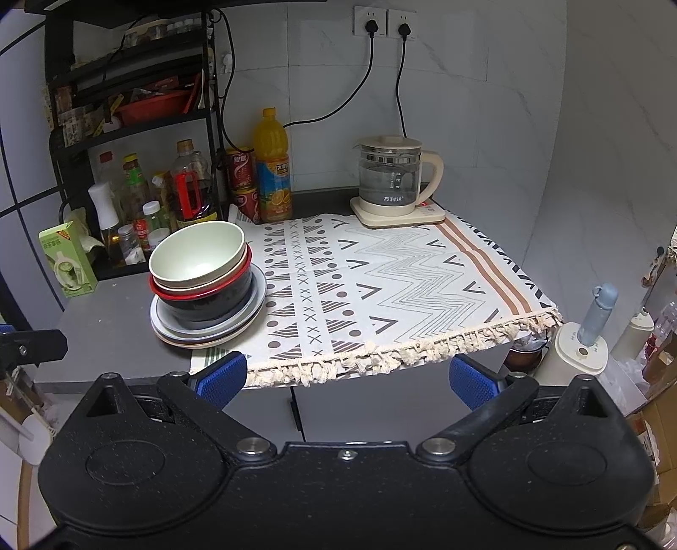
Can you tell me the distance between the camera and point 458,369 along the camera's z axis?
11.9cm

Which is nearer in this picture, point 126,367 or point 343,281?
point 126,367

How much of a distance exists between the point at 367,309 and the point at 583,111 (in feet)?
3.379

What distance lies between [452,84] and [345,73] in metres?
0.308

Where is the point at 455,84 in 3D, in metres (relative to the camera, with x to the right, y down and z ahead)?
(0.303, -0.543, 0.725)

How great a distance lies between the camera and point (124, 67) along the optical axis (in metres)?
0.450

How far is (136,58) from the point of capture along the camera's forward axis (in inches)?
17.32

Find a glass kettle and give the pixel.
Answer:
[392,176]

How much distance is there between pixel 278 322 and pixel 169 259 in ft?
0.655

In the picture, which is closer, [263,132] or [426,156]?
[263,132]

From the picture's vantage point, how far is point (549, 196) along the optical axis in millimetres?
1022

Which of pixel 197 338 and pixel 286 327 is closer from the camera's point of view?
pixel 197 338

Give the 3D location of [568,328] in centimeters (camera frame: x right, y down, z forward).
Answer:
(68.5, 15.3, 79.4)

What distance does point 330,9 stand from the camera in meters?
0.539

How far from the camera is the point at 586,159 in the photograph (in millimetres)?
799

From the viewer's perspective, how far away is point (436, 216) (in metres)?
0.742

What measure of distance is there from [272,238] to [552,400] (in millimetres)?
664

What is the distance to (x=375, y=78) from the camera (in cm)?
67.6

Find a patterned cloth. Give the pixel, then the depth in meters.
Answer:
(381,275), 0.573 meters
